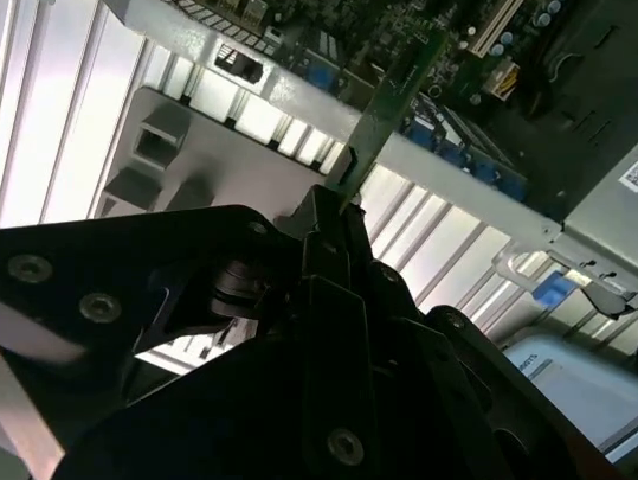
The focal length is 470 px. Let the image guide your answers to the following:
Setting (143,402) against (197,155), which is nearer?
(143,402)

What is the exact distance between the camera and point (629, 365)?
0.51 metres

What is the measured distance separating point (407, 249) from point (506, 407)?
0.34 m

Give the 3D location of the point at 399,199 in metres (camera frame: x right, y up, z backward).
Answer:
(0.070, 0.035, -0.416)

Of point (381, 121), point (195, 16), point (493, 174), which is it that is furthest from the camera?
point (493, 174)

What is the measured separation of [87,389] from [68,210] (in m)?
0.41

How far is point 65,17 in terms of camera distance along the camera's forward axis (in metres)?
0.34

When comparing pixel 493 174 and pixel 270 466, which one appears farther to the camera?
pixel 493 174

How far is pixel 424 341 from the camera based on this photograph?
0.10 m

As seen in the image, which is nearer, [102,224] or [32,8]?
[102,224]

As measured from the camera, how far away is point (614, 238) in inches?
9.50

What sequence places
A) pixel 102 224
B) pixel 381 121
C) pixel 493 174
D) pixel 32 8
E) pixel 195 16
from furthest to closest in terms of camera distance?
pixel 32 8, pixel 493 174, pixel 195 16, pixel 381 121, pixel 102 224

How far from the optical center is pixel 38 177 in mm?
409

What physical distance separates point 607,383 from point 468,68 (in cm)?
36.3

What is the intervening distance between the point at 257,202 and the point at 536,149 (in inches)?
8.84

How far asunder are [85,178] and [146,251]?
1.222 ft

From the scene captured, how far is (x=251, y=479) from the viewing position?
0.197 ft

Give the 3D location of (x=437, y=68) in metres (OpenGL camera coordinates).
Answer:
(0.085, 0.123, -0.340)

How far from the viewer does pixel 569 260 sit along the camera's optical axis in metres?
0.25

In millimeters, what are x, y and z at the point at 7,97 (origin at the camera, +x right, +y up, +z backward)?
(-256, 117, -372)

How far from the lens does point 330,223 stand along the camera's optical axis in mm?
133

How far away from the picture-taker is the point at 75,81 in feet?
1.20
